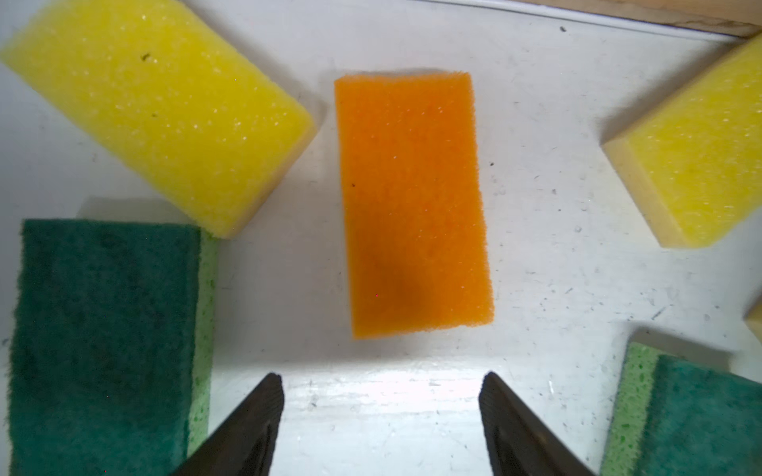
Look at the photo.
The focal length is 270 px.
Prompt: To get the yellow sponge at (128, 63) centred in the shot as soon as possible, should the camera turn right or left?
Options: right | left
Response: left

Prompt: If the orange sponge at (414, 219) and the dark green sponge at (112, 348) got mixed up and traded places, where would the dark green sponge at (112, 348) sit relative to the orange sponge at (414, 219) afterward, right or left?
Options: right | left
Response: right

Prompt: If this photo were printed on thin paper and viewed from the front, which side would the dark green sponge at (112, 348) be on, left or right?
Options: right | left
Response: left

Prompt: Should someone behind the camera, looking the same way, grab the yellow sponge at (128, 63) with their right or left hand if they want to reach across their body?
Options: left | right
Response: right

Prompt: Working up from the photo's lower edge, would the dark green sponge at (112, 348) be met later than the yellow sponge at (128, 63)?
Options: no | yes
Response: no

